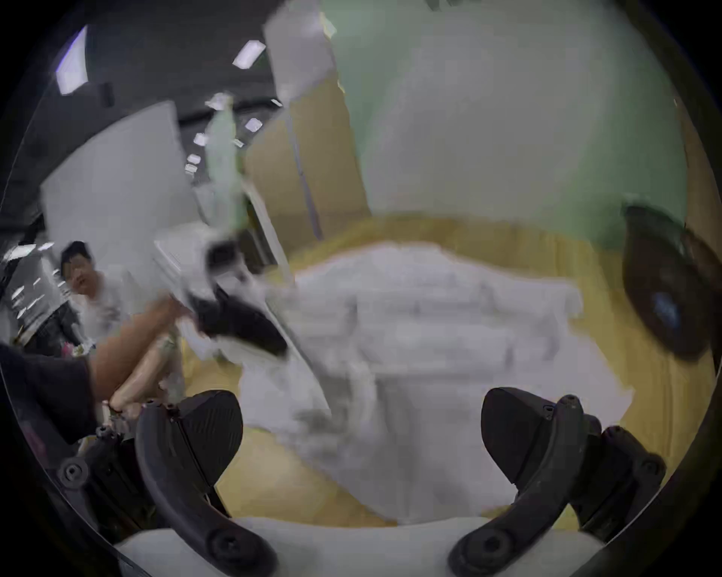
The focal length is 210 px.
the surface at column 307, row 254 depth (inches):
20.3
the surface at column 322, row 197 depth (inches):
39.2
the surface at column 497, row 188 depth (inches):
18.7
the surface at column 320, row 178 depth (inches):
36.5
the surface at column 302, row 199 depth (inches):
44.0
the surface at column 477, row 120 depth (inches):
15.3
